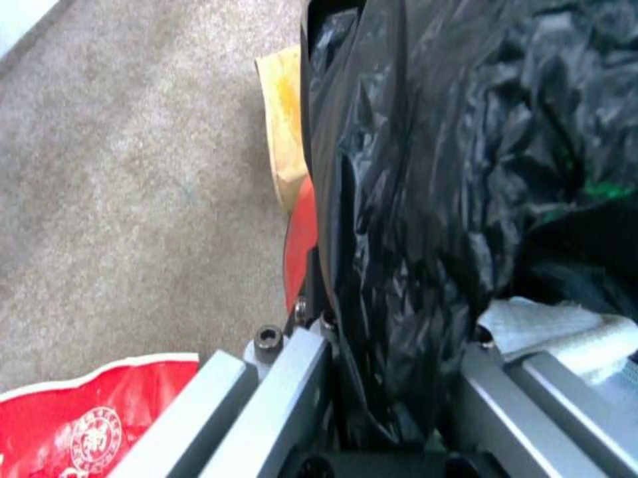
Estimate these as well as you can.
**Question:** From the camera's viewpoint, is the tan paper bag @ (284, 133) closer in than the red-and-white paper cup @ (93, 418)? Reply YES or NO.
**Answer:** NO

**Question:** depth check: the point at (440, 238) vs the point at (155, 232), which is farther
**Answer:** Looks like the point at (155, 232).

**Question:** Kindly provide the distance between the black bag @ (431, 199) and the point at (155, 232).
**Answer:** About 36.1 centimetres, straight-line.

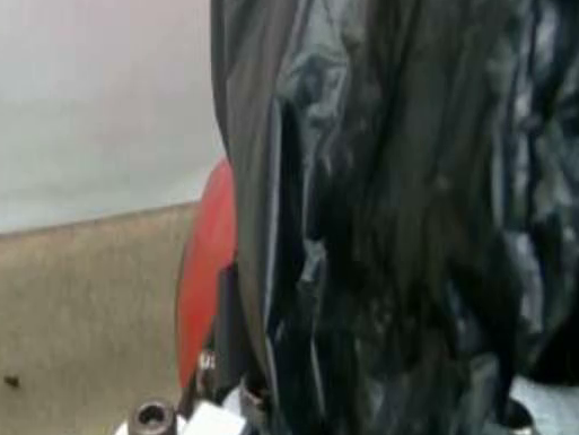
**Question:** Kindly provide the distance between the point at (155, 196) and the point at (71, 426).
**Answer:** About 16.2 centimetres, straight-line.

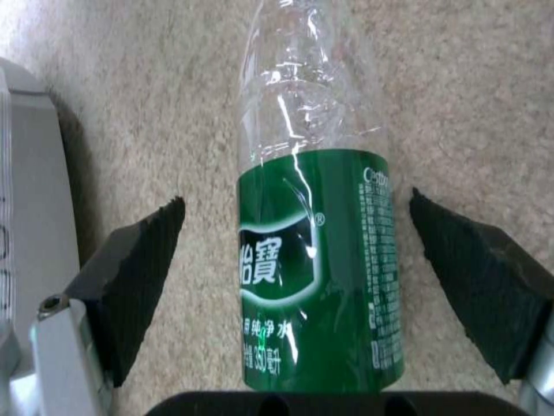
**Question:** Kindly provide the distance between the point at (121, 92) and the point at (92, 48).
**Answer:** About 8.1 centimetres, straight-line.

